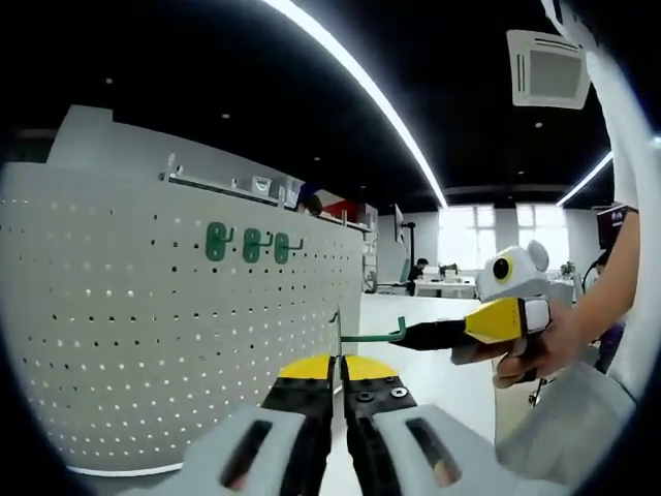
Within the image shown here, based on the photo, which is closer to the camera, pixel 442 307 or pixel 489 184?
pixel 442 307

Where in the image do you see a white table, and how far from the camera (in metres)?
[433, 362], 0.559 metres

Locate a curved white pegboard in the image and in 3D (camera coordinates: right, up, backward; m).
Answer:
(155, 331), at (-0.186, -0.081, -0.159)

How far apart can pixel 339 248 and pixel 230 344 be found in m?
0.271

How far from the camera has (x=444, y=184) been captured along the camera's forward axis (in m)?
4.154

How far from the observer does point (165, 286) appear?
17.4 cm

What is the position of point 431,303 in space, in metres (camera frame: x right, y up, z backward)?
(0.760, -0.396, -1.563)

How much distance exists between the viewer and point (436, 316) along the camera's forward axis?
1120mm

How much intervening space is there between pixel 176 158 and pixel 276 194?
147.1cm

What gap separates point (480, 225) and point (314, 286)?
19.515 ft

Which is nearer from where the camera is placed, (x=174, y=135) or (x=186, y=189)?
(x=186, y=189)

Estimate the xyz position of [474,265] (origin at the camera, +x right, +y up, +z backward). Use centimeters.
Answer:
(358.2, -31.6, -474.6)

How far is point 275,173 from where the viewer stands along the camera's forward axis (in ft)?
10.983

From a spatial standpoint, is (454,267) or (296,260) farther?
(454,267)

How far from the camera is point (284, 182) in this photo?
2941mm

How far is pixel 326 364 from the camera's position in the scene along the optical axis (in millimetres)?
93

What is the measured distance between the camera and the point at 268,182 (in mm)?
2630

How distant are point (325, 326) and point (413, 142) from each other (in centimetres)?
279.6

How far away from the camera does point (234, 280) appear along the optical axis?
247 millimetres
